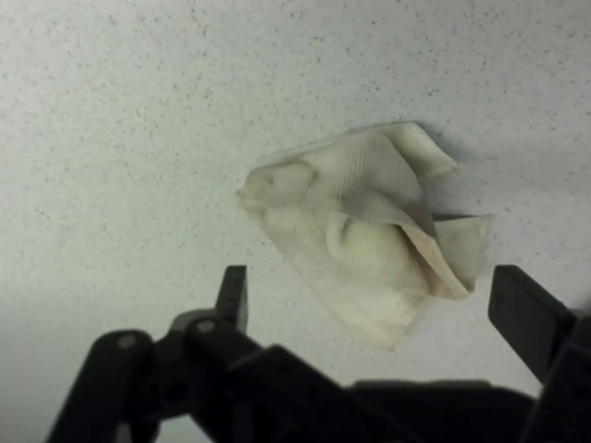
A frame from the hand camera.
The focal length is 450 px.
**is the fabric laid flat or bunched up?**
bunched up, with folds

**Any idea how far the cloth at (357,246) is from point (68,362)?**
0.38 metres or so.

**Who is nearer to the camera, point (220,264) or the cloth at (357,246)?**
It's the cloth at (357,246).

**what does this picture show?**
A crumpled off-white cloth lies on a pale speckled surface, with black gripper parts at the bottom of the view.

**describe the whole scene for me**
The camera looks down at a light surface covered in small dark specks. A wrinkled cream-colored piece of fabric sits near the middle, and black gripper fingers reach in from the bottom left and bottom right. The fingers aren't holding the fabric.

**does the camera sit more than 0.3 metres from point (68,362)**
yes

